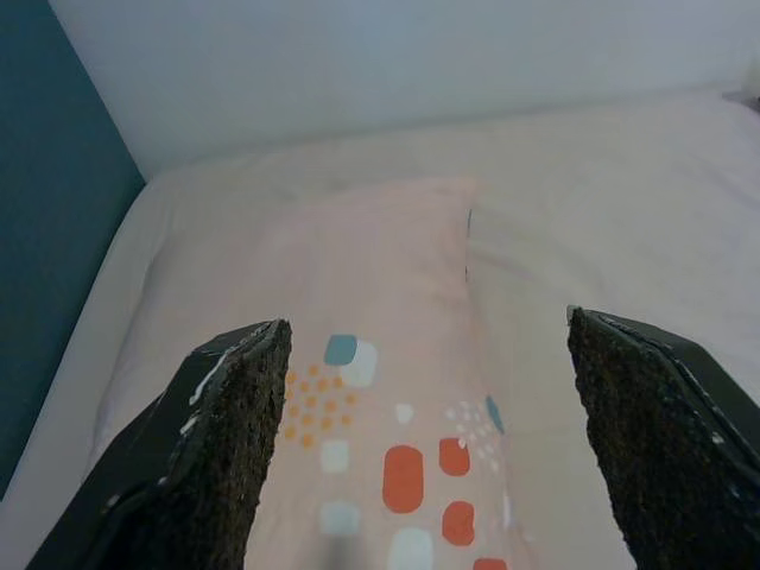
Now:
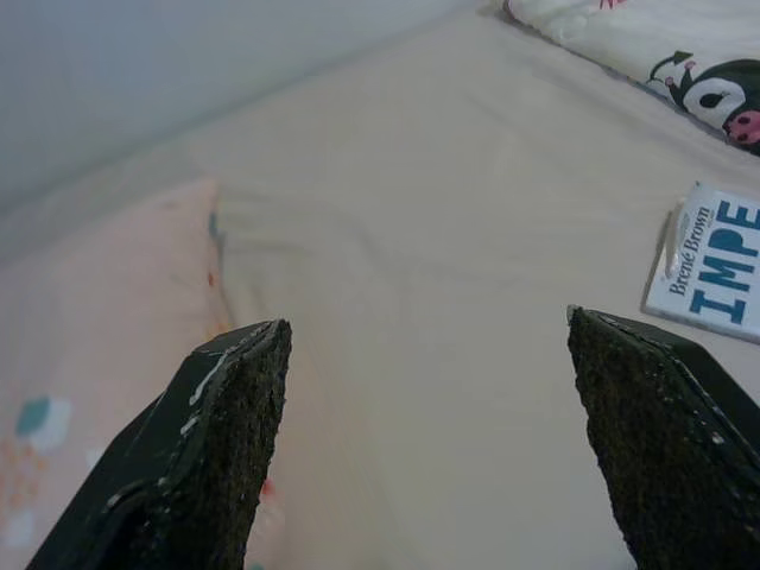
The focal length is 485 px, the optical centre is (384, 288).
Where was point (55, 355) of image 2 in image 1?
[352, 298]
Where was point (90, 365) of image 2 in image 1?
[390, 318]
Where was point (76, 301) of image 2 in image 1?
[364, 252]
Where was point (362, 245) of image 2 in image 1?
[594, 286]
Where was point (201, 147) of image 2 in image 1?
[416, 147]
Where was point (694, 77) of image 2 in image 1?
out of view
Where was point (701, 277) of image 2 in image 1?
out of view
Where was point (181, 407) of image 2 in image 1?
on the gripper
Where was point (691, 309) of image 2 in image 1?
out of view
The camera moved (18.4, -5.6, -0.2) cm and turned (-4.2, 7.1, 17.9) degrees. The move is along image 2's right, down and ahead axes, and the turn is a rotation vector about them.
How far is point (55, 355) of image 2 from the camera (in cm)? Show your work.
Match in image 1: (352, 298)
Lens distortion: small
With the camera's turn undone = (352, 298) rotated by (4.2, -7.1, -17.9) degrees = (291, 282)
Disparity in x = 291 - 55 = 236 px
Pixels from centre = 291 - 384 = -93 px
Depth = (focal length * move right - pixels from centre * move ahead) / disparity = (485 * 18.4 - (-93) * (-0.2)) / 236 = (8924 - 18.6) / 236 = 8905.4 / 236 = 37.7 cm
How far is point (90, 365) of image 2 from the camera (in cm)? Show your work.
Match in image 1: (390, 318)
Lens distortion: small
With the camera's turn undone = (390, 318) rotated by (4.2, -7.1, -17.9) degrees = (334, 289)
Disparity in x = 334 - 90 = 244 px
Pixels from centre = 334 - 384 = -50 px
Depth = (focal length * move right - pixels from centre * move ahead) / disparity = (485 * 18.4 - (-50) * (-0.2)) / 244 = (8924 - 10) / 244 = 8914 / 244 = 36.5 cm
